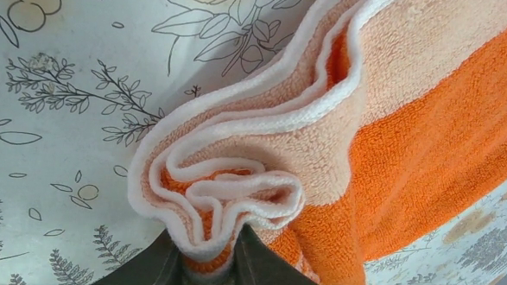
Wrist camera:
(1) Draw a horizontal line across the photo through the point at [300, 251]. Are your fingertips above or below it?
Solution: In the photo, the fingertips are above the point at [300, 251].
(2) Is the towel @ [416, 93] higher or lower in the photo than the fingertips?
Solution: In the photo, the towel @ [416, 93] appears higher than the fingertips.
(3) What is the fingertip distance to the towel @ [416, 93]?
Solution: About 9.6 centimeters straight-line.
